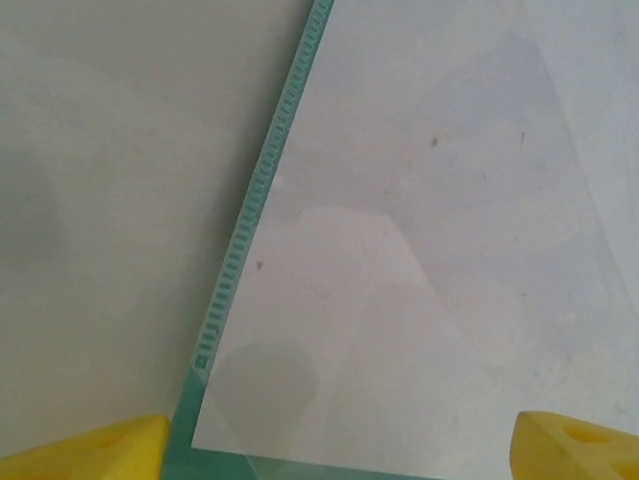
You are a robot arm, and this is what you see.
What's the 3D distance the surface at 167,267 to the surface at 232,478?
4.8 centimeters
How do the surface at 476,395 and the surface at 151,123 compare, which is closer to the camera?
the surface at 151,123
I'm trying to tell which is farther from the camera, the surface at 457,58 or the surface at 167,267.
the surface at 457,58
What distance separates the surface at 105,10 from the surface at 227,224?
4.5 centimeters
